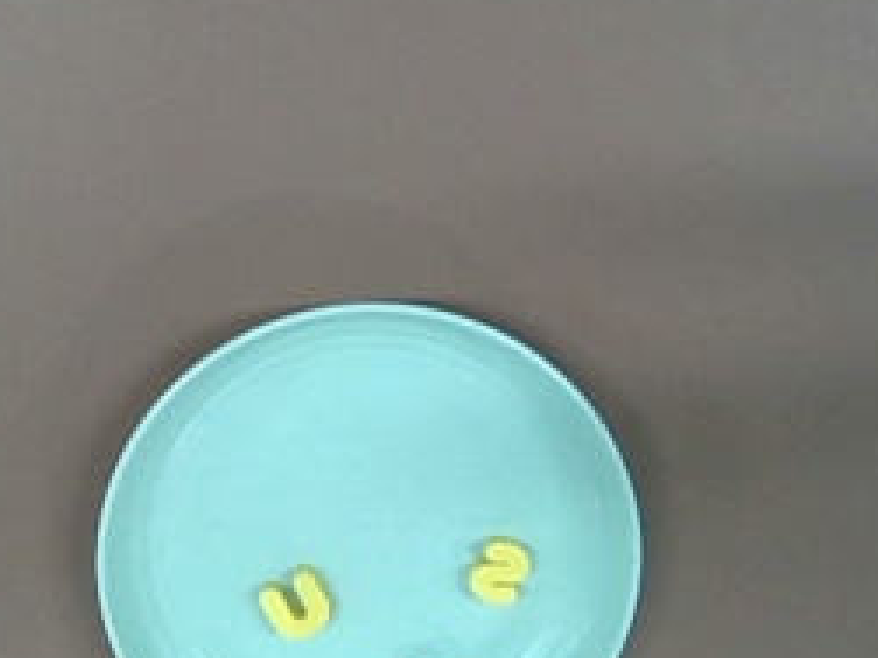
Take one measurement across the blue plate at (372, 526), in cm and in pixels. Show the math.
Actual size ≈ 19.6 cm
Edge pixels: (99, 558), (638, 558)
Size in the image = 638 − 99 = 539 px
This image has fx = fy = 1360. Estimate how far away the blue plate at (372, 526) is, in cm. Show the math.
Depth = focal length × actual size ÷ size in the image = 1360 × 19.6 ÷ 539 = 49.5 cm
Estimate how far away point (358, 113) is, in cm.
48.3
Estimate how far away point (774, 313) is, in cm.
49.9
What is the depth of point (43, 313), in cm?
49.5
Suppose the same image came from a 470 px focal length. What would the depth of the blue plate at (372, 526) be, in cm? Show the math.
Depth = focal length × actual size ÷ size in the image = 470 × 19.6 ÷ 539 = 17.1 cm
